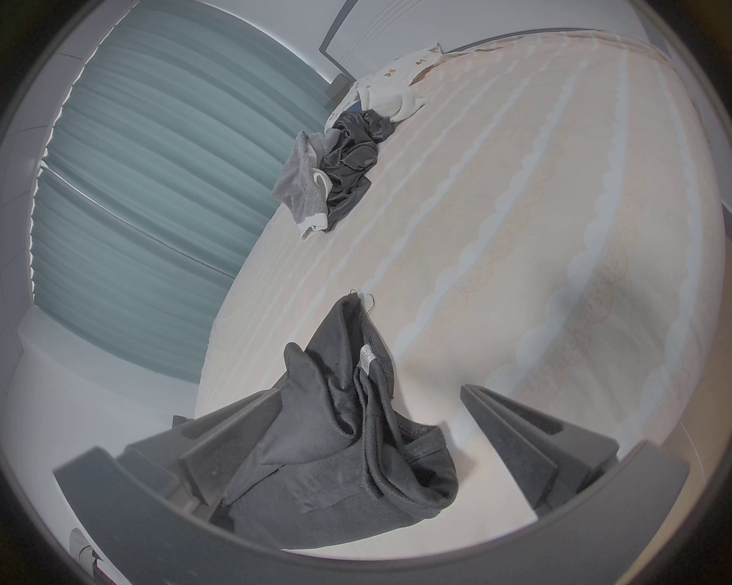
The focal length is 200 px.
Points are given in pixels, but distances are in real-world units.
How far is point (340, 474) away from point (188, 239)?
1.831m

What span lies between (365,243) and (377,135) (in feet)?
1.073

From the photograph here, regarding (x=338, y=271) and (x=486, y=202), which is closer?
(x=486, y=202)

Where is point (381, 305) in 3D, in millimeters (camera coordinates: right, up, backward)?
(15, -12, -189)

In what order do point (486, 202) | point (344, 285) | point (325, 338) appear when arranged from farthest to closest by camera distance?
point (344, 285), point (325, 338), point (486, 202)

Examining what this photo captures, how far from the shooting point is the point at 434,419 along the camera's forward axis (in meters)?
0.112

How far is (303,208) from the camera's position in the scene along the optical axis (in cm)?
39.9

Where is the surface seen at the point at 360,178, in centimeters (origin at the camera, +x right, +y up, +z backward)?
(-1.1, 22.3, -35.2)

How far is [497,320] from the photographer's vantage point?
0.111 m

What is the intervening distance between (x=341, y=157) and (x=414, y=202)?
0.232 m

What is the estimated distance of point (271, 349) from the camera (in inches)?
12.79

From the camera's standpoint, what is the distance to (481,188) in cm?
15.7

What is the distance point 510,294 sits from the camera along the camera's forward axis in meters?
0.111

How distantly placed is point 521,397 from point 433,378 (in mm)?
58

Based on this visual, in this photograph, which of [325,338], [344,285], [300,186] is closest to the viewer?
[325,338]

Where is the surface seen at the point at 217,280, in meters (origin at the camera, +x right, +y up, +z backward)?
(-1.282, 0.109, -1.467)

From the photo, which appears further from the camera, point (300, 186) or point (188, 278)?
point (188, 278)

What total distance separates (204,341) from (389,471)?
92.40 inches

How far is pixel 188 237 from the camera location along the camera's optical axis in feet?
3.890

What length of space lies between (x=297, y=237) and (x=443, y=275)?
431mm

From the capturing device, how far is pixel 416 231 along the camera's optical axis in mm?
196

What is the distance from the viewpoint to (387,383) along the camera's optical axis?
0.141 m

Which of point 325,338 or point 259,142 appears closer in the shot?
point 325,338
